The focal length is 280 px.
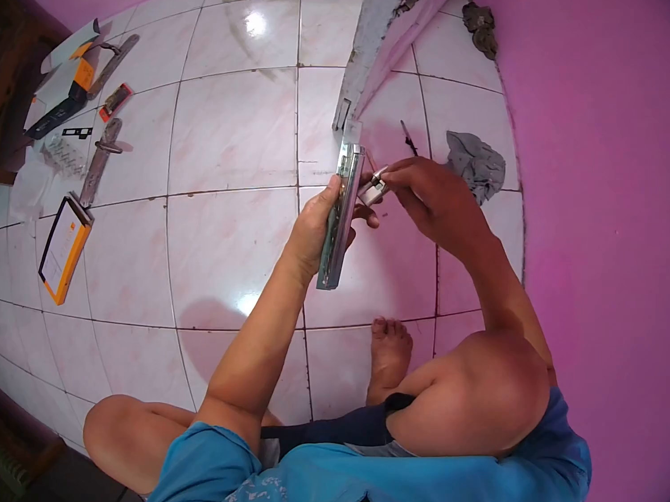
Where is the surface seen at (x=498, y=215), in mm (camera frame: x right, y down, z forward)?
(401, -86, 585)

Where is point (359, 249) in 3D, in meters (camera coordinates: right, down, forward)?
(0.052, -0.004, 0.579)

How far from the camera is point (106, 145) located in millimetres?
462

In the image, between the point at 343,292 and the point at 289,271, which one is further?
the point at 343,292

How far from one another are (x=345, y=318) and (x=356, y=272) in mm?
102

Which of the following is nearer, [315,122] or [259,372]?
[259,372]

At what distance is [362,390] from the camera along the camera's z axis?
1.916 feet

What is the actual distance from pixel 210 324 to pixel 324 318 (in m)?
0.257

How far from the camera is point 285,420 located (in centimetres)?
59.2

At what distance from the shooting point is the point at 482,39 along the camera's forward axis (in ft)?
1.865

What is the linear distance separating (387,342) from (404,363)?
6.5 cm

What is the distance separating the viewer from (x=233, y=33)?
1.703 ft

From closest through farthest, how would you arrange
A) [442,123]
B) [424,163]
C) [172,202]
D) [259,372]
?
[424,163]
[259,372]
[172,202]
[442,123]

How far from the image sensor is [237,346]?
32.2cm

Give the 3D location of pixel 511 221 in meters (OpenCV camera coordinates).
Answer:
(0.452, -0.073, 0.596)

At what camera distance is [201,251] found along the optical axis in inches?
21.07

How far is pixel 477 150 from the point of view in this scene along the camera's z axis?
0.561m

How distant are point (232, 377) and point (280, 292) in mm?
130

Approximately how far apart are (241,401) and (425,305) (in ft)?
1.442

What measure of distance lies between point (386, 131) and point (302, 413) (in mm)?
693

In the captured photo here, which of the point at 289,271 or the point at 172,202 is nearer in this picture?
the point at 289,271

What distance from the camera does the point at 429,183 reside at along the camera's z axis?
0.253 metres

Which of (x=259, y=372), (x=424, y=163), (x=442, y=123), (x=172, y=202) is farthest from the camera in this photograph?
(x=442, y=123)
